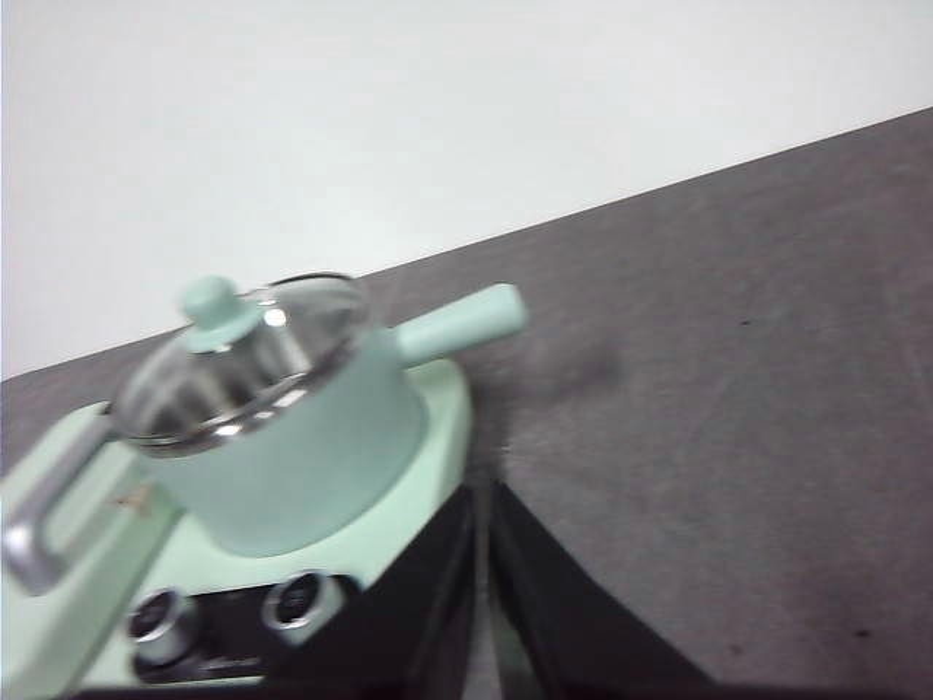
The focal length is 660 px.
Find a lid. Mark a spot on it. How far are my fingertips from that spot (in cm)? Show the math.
Where the fingertips would meet: pixel (483, 505), depth ≈ 12.3 cm
Lid: pixel (254, 350), depth ≈ 36.3 cm
Ahead = object depth - fingertip depth = 36.3 - 12.3 = 24.0 cm
Right of the fingertips ≈ -12.4 cm
Down from the fingertips ≈ -2.8 cm
Distance = √(ahead² + right² + down²) = √(24.0² + (-12.4)² + (-2.8)²) = 27.2 cm
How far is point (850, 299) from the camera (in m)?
0.454
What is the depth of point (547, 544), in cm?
9.6
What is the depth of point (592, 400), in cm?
46.4
